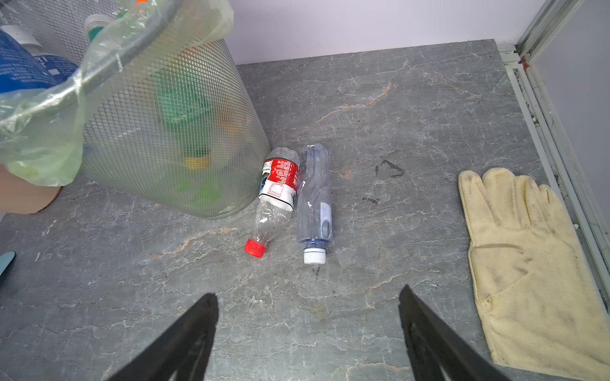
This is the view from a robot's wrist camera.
Input: Compared with the spot now at the image centre, does the cream glove slip out of the picture later or earlier when the camera turns right?
Output: later
Input: To centre the cream glove in a zoomed-in view, which direction should the view window pan, right or left?
Output: right
